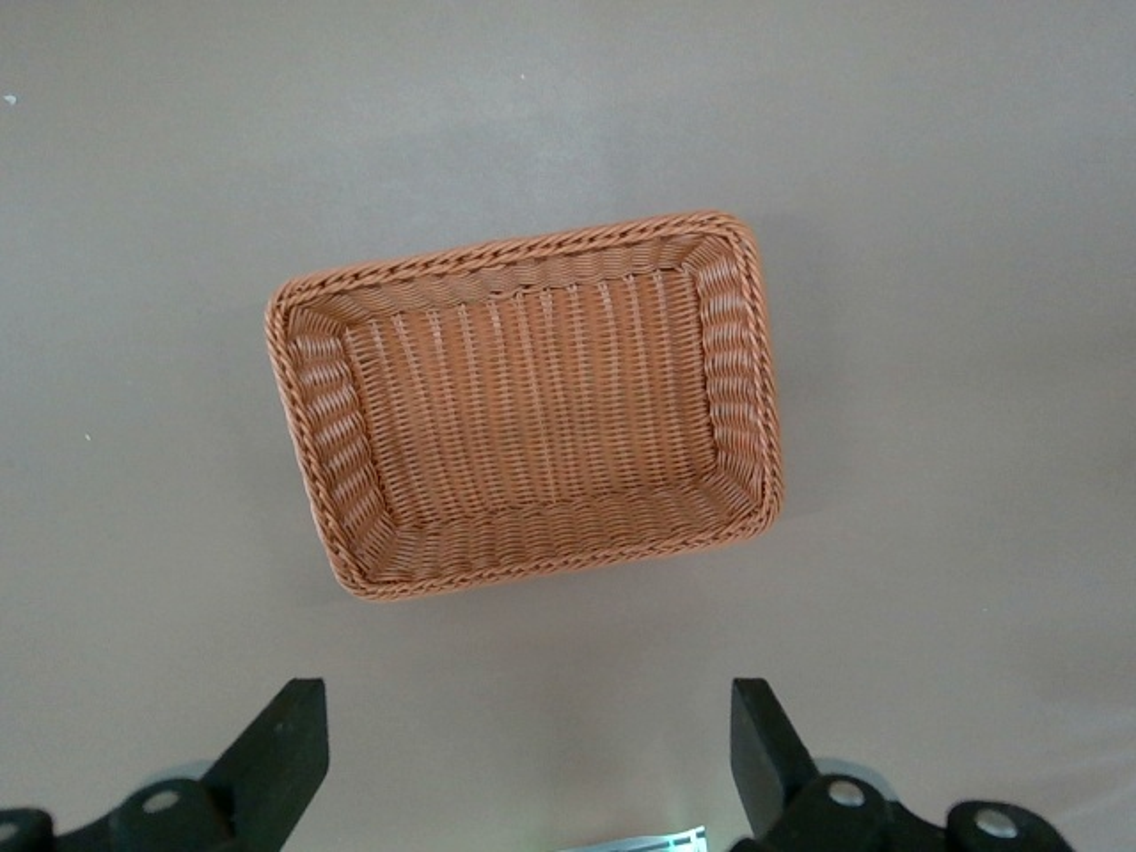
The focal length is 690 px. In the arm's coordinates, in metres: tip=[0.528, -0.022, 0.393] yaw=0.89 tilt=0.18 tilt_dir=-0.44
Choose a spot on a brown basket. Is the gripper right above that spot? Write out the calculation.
Brown basket: at (515, 409)
Where the gripper would land: (538, 383)
Gap right in the image ~ -0.018 m
Gap up in the image ~ -0.020 m
Image right, in the arm's axes = (cos(yaw), sin(yaw)) = (cos(0.89), sin(0.89)) = (0.629, 0.777)
Image up, in the arm's axes = (-sin(yaw), cos(yaw)) = (-0.777, 0.629)
Move = gap right * image right + gap up * image up = -0.018 * (0.629, 0.777) + (-0.020) * (-0.777, 0.629) = (0.004, -0.027) m
Target = tip + move = (0.528, -0.022) + (0.004, -0.027) = (0.532, -0.049) m
Distance to move = sqrt(0.004**2 + (-0.027)**2) = 0.027 m
Lined up (within 0.02 m)? 0.027 >= 0.02, so no
